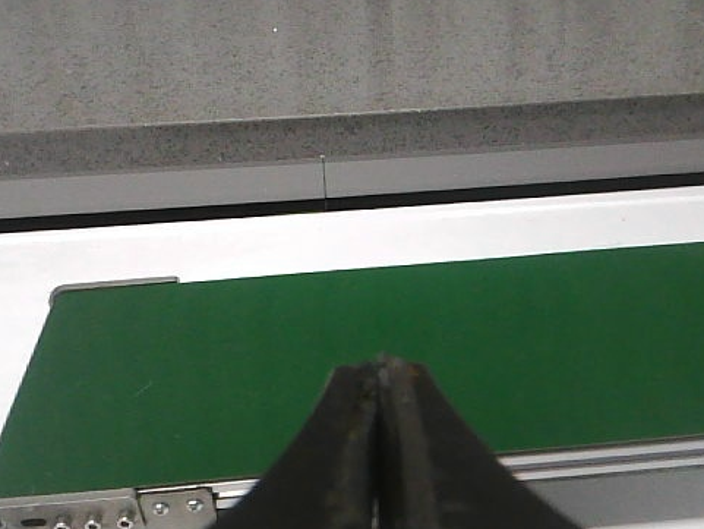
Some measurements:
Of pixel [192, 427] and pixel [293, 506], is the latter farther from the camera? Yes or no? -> no
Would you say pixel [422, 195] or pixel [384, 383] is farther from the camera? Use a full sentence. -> Between pixel [422, 195] and pixel [384, 383], the one lying at greater depth is pixel [422, 195].
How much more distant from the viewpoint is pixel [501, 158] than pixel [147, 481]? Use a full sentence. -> The depth gap between pixel [147, 481] and the farther pixel [501, 158] is 10.8 inches.
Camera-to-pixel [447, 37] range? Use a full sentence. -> Measured from the camera, pixel [447, 37] is 27.3 inches away.
